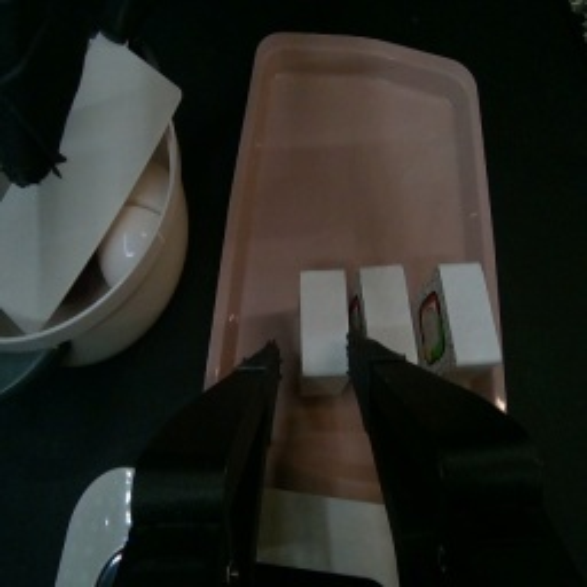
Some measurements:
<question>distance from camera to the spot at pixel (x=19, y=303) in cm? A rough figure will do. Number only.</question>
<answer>14</answer>
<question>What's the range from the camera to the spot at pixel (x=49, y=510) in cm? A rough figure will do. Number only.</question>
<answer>16</answer>
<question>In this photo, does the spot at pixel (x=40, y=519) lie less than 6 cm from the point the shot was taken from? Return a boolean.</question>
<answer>False</answer>
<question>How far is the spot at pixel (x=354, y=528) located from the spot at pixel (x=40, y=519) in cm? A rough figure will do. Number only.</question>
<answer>14</answer>
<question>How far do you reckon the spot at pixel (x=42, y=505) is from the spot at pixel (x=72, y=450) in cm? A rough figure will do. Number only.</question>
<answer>2</answer>
